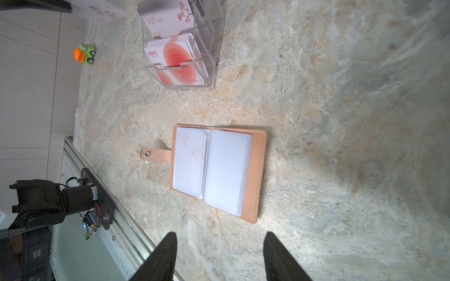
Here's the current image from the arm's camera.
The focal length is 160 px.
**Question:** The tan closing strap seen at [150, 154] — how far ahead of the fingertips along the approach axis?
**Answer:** 18.1 cm.

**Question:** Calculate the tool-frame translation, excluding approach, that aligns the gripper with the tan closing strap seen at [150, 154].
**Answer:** Left by 12.1 cm / down by 4.4 cm.

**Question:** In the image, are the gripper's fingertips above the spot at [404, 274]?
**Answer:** Yes.

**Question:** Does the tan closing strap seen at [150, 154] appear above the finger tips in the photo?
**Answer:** Yes.

